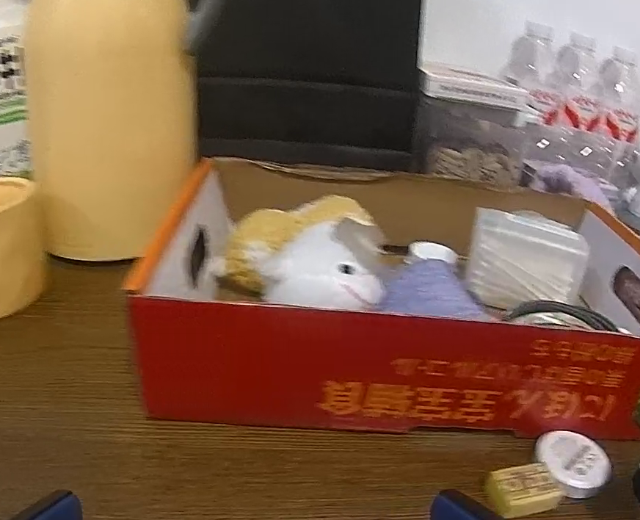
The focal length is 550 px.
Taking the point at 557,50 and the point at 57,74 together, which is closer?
the point at 57,74

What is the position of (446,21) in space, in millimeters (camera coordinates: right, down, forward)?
(154, -288, 601)

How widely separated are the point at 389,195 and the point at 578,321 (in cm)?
18.4

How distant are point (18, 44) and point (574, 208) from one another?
0.515m

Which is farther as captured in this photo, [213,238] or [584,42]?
[584,42]

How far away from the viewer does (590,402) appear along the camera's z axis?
9.88 inches

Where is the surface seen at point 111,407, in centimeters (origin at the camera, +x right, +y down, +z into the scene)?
(-10.7, 7.4, 25.8)

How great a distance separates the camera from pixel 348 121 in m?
0.533

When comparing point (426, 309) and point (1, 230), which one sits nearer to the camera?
point (426, 309)

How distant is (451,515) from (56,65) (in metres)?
0.375

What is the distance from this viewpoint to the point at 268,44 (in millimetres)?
505

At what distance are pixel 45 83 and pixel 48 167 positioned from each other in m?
0.066

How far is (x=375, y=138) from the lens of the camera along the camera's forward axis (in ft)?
1.767

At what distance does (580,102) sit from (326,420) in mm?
537

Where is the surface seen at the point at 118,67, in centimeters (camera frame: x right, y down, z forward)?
(-13.7, -14.2, 35.5)

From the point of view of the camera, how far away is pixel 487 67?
24.64 inches

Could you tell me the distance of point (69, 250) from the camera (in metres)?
0.400

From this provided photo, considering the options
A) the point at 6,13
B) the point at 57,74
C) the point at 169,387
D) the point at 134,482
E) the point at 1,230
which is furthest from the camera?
the point at 6,13

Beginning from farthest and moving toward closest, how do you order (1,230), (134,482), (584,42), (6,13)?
(584,42)
(6,13)
(1,230)
(134,482)

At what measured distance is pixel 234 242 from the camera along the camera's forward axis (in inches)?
14.18

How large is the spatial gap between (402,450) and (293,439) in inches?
2.09

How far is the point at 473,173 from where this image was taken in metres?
0.543

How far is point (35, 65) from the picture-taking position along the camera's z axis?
35.0 centimetres
